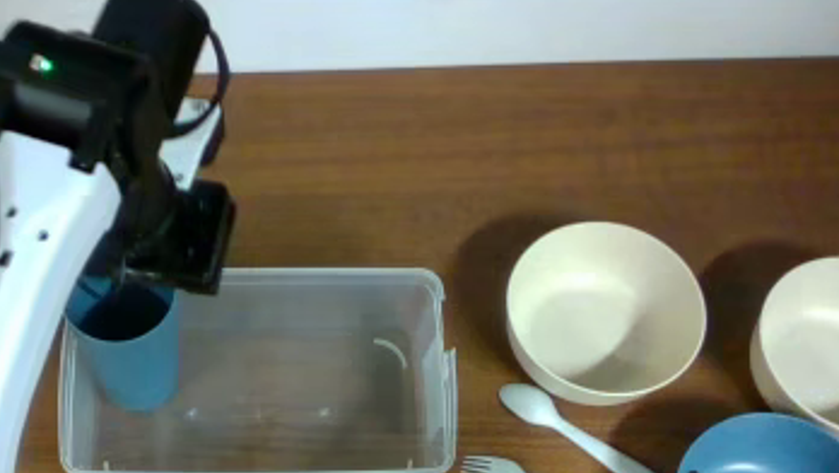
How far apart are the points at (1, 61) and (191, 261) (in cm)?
19.6
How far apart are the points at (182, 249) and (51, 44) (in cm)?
18.8
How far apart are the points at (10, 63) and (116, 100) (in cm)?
5.4
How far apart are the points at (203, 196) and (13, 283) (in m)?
0.217
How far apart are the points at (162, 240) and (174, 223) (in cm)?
1.2
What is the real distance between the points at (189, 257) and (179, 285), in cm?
2.4
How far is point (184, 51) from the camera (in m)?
0.605
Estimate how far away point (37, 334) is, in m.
0.513
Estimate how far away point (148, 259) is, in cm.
67.9
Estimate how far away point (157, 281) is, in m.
0.692
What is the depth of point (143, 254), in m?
0.670
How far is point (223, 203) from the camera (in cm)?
68.2
